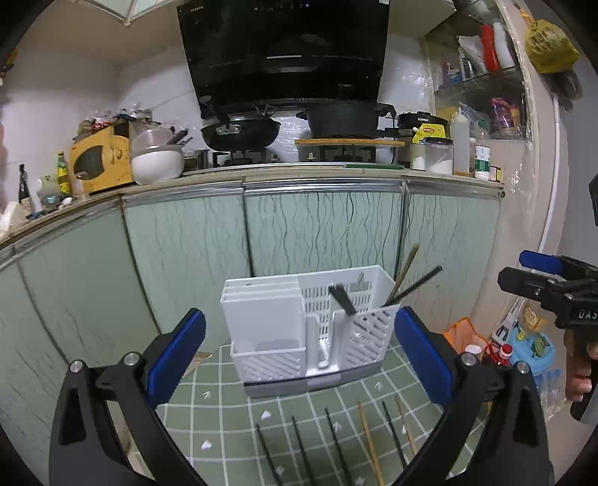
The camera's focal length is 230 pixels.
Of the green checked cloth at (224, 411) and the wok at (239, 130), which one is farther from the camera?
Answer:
The wok
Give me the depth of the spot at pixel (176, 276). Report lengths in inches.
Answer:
Roughly 27.6 in
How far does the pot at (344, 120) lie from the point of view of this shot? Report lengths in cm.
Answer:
Roughly 72.6 cm
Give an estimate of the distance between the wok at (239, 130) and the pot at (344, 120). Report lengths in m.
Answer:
Roughly 0.377 m
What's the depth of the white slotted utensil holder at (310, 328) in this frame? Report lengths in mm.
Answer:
Roughly 288 mm
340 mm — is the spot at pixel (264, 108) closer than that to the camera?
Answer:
No
